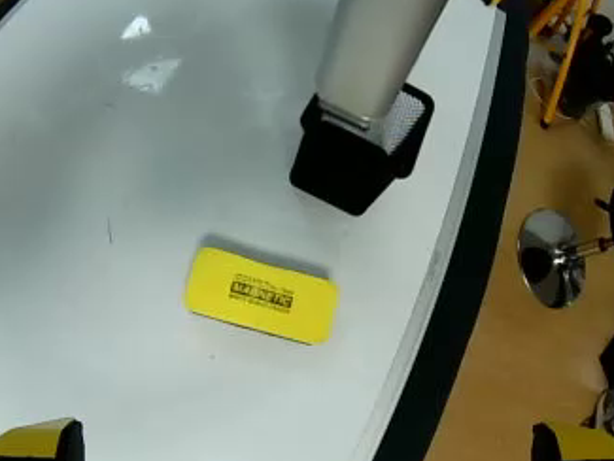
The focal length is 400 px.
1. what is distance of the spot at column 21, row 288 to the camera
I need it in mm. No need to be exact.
That's 275 millimeters.
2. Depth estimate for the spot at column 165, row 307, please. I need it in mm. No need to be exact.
I'd estimate 295 millimeters.
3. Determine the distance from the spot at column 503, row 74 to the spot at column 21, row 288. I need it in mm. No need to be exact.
It comes to 571 millimeters.
